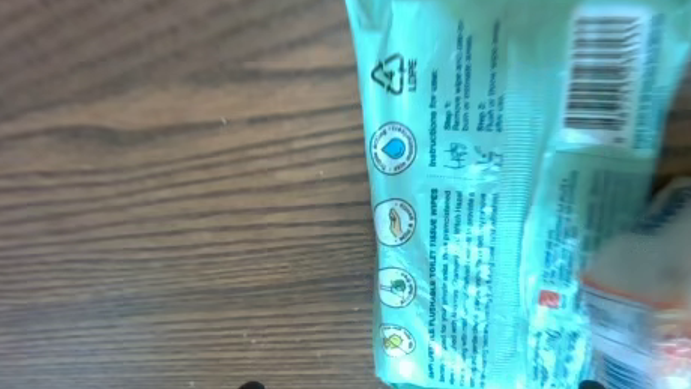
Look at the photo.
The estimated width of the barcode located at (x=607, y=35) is 14 mm.
